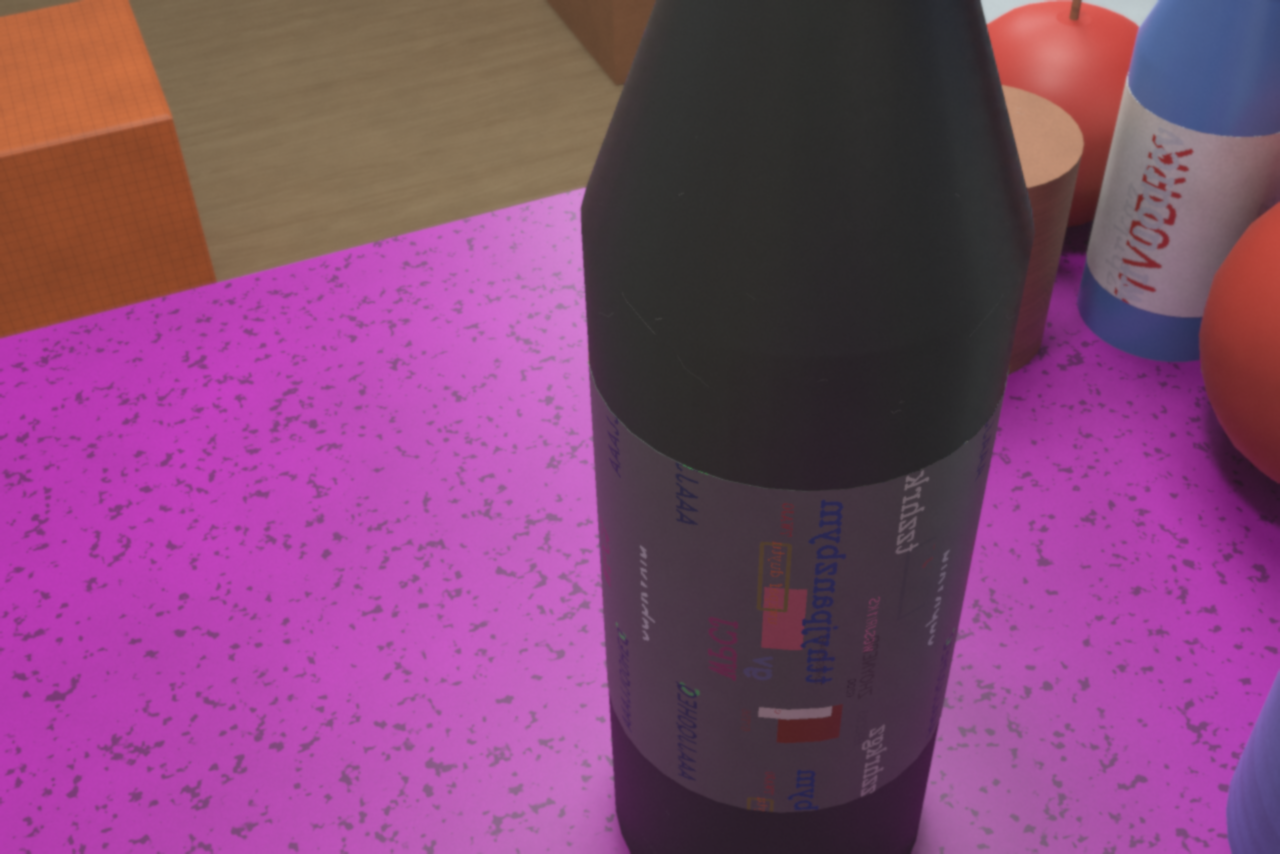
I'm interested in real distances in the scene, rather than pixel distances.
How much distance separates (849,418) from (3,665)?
21.8 cm

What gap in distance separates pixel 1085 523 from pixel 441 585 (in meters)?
0.148

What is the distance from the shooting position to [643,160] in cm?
17.9

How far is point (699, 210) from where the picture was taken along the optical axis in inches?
6.85

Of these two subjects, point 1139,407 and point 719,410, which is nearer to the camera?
point 719,410

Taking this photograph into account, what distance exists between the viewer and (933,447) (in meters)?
0.193

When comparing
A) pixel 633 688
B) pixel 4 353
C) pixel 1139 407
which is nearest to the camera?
pixel 633 688

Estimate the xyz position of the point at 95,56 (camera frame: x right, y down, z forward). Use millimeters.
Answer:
(-585, -398, 1597)

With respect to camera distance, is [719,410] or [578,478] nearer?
[719,410]

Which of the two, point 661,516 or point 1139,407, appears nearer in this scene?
point 661,516

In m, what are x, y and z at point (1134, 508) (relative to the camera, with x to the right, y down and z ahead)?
(0.115, 0.019, 0.346)

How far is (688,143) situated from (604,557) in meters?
0.081

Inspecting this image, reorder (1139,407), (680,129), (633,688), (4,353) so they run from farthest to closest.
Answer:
(4,353), (1139,407), (633,688), (680,129)

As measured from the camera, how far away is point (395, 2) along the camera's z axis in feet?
7.767

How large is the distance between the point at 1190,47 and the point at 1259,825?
6.68 inches

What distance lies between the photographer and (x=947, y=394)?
0.187m

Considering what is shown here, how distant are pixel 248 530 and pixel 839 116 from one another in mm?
222

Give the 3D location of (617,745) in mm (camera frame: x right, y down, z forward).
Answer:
(-4, 57, 265)

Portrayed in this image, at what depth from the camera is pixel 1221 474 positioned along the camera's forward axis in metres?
0.353

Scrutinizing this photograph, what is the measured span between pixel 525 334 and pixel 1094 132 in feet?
0.518

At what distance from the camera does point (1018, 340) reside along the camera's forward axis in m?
0.374

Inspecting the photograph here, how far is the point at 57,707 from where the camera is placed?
31.1cm

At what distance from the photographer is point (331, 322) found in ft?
1.321
